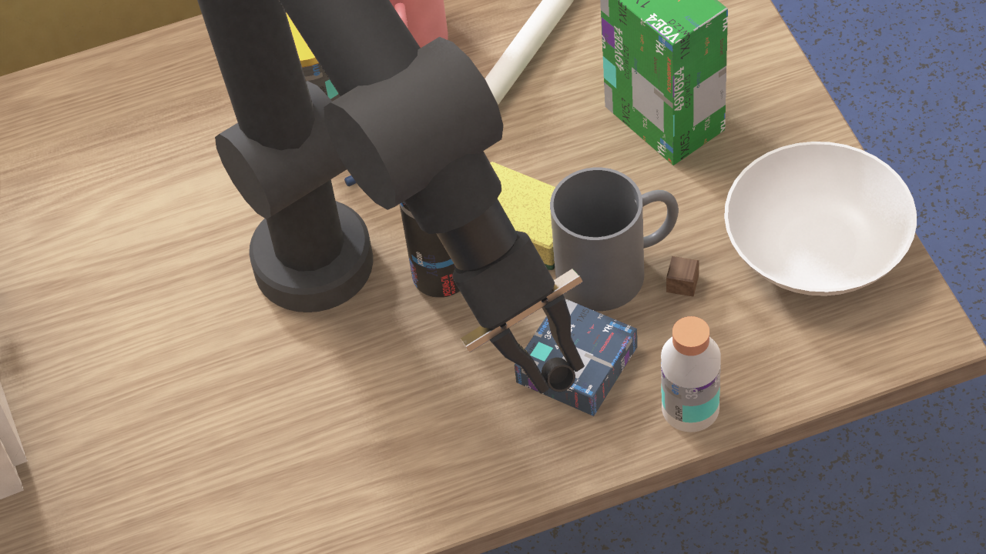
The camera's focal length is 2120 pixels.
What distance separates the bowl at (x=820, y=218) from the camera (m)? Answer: 1.91 metres
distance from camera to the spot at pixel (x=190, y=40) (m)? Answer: 2.10 metres
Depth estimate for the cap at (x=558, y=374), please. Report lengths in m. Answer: 1.53 metres
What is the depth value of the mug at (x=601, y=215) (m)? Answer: 1.88 metres
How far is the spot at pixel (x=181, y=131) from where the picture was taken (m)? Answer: 2.03 metres
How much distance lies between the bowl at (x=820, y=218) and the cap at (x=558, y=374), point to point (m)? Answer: 0.47 metres
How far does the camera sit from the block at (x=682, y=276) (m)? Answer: 1.86 metres
